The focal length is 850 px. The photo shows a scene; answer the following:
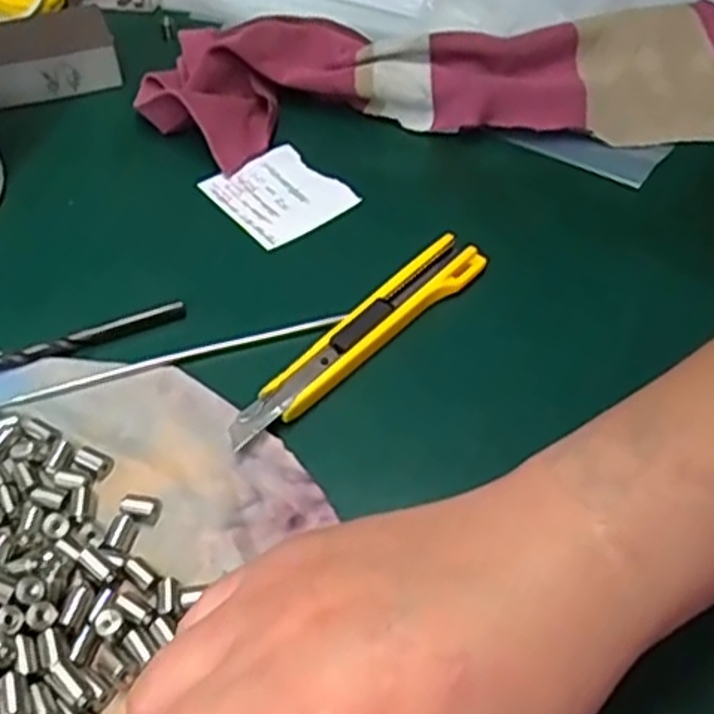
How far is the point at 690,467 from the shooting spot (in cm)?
21.4

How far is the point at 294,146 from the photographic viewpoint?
418 mm

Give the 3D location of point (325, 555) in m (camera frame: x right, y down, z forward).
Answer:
(-0.007, 0.046, 0.202)

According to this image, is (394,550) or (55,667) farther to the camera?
(55,667)

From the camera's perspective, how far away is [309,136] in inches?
17.02

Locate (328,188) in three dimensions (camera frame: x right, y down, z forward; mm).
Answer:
(-13, -79, 394)

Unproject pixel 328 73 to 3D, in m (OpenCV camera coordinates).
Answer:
(-0.014, -0.144, 0.423)

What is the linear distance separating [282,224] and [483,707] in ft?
0.806

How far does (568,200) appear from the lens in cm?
39.0

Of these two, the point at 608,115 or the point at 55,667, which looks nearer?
the point at 55,667

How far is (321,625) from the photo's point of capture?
18.0 centimetres

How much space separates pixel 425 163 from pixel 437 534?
258 mm

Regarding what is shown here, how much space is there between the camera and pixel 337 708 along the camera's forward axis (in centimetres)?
16.8

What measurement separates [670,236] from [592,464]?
20.5cm

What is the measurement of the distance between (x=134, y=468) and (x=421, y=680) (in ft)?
0.498

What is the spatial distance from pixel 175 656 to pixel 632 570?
0.354 ft

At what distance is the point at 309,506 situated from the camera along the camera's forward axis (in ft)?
0.929

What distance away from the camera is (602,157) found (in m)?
0.407

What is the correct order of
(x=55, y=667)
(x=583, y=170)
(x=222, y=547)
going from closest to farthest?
(x=55, y=667) → (x=222, y=547) → (x=583, y=170)

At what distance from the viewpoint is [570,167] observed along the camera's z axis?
404mm

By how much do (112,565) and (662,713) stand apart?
0.164m

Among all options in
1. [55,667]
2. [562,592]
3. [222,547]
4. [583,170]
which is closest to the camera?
[562,592]
